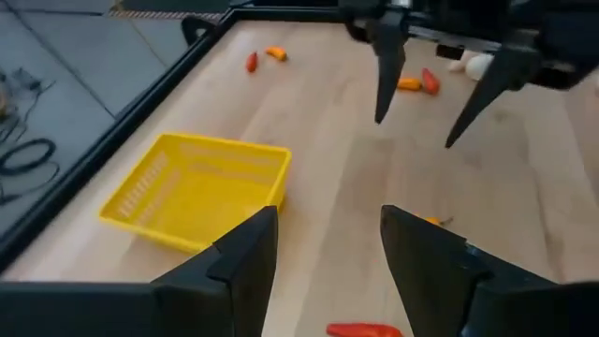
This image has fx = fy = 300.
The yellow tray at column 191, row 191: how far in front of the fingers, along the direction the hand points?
The yellow tray at column 191, row 191: 21.5 centimeters.
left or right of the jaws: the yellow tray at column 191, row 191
Pretty sure it's left.
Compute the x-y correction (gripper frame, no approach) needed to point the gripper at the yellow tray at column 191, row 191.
Go 13.5 centimeters to the left and 8.2 centimeters down.
